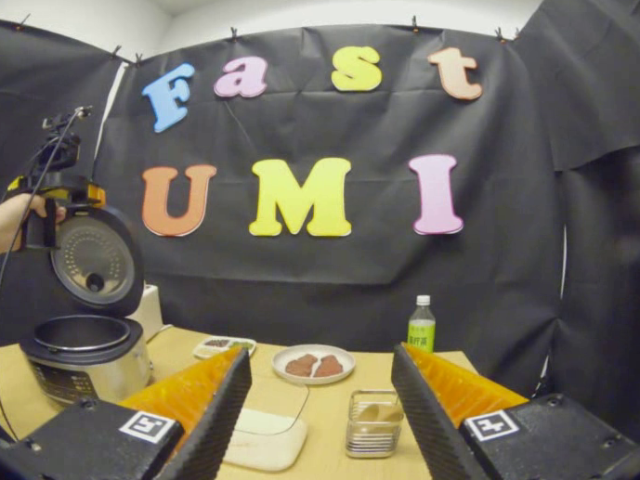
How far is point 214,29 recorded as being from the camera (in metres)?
1.170

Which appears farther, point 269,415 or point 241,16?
point 241,16

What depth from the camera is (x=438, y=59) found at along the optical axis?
3.101ft

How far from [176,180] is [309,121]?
1.851ft

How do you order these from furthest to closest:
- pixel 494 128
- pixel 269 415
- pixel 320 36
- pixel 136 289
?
pixel 320 36 > pixel 494 128 > pixel 136 289 > pixel 269 415

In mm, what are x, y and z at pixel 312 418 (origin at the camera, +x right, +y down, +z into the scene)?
(-14, 377, 459)

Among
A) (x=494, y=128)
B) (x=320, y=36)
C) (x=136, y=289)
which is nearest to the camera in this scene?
(x=136, y=289)

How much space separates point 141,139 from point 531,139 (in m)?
1.541

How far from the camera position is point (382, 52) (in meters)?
0.989

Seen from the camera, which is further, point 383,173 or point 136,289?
point 383,173

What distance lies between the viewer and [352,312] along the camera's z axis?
3.205 feet

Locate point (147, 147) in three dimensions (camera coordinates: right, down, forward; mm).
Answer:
(-701, -423, 997)

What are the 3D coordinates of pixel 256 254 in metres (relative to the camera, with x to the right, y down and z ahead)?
(-0.219, 0.059, 1.010)

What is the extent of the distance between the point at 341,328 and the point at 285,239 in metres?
0.401

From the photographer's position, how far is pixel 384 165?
0.983 m

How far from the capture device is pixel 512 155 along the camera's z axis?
2.842 feet

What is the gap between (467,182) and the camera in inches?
35.72

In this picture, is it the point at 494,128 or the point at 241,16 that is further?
the point at 241,16

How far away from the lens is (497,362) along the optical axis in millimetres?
840

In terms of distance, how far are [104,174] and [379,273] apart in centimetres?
119.0

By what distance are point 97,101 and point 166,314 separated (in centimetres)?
116.2

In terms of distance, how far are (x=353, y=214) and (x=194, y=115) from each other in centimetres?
78.0

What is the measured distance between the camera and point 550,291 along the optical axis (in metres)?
0.796
